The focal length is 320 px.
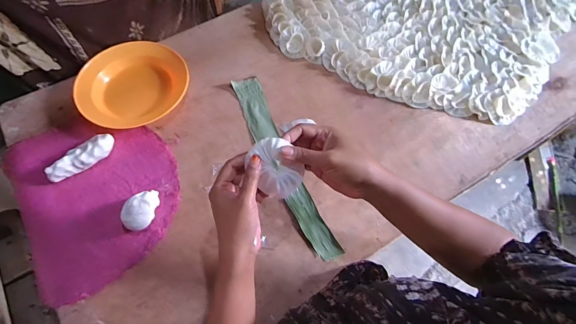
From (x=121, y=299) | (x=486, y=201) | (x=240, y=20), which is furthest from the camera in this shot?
(x=486, y=201)

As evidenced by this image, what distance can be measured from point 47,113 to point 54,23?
179mm

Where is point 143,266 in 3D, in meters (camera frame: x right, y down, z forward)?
(-0.242, 0.174, 0.537)

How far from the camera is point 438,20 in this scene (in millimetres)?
745

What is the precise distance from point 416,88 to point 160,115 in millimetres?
537

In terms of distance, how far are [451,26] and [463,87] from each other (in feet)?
0.560

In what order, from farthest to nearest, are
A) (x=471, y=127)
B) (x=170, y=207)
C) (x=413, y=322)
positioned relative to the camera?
(x=471, y=127) → (x=170, y=207) → (x=413, y=322)

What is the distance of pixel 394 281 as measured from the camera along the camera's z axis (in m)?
0.362

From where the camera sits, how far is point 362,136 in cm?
65.2

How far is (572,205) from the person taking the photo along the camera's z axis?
60.88 inches

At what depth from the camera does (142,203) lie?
1.786ft

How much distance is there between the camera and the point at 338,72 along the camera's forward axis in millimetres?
719

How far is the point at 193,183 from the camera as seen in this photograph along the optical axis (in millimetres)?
599

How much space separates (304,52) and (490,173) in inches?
18.16

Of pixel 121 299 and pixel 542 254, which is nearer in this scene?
pixel 542 254

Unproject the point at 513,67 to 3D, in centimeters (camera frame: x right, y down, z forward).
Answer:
(48.8, -20.6, 69.7)

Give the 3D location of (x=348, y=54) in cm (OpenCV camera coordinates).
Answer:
(13.2, -23.4, 70.2)

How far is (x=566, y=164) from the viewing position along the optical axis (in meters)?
1.635

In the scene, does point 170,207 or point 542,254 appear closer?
point 542,254

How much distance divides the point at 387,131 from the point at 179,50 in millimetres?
501

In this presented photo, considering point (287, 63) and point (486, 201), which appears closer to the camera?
point (287, 63)

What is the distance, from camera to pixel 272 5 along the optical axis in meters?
0.761

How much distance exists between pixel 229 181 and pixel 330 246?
0.825 feet
